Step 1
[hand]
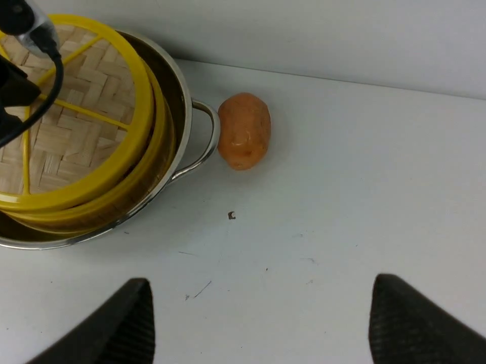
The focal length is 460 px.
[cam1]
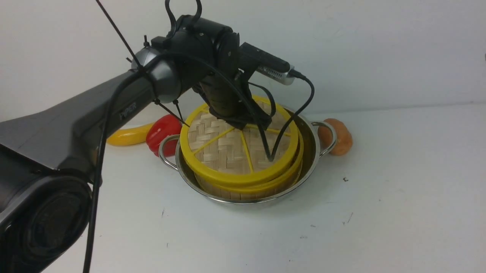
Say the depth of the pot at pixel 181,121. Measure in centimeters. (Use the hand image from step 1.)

Roughly 48.8 centimetres from the viewpoint.

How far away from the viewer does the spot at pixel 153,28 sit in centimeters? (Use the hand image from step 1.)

Around 56.4 centimetres.

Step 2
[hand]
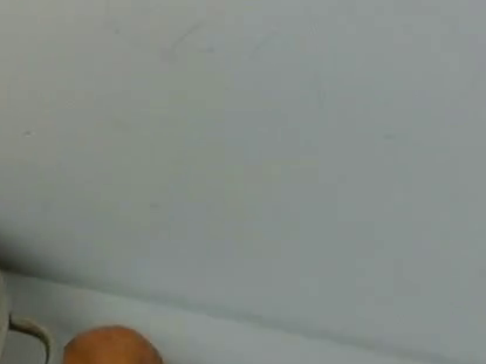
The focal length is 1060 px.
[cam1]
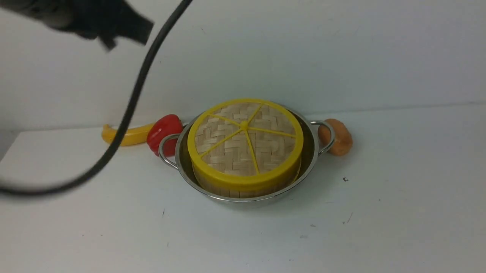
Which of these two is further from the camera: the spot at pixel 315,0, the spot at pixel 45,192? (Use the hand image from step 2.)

The spot at pixel 45,192 sits farther back.

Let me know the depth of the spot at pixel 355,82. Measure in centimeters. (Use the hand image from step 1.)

Roughly 57.1 centimetres.

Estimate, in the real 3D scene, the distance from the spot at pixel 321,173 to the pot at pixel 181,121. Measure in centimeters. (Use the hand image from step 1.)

They're about 16.7 centimetres apart.

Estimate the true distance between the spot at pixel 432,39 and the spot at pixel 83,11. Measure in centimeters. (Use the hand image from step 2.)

My estimate is 18.2 centimetres.

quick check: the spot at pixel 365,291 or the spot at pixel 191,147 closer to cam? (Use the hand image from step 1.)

The spot at pixel 365,291 is in front.

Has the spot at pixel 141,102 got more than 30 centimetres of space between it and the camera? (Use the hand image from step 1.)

Yep

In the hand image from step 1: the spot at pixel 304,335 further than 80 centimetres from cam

Nope

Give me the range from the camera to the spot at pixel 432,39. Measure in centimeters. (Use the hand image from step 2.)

Estimated at 52.9 centimetres.

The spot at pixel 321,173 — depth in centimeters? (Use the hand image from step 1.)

Approximately 52.3 centimetres.

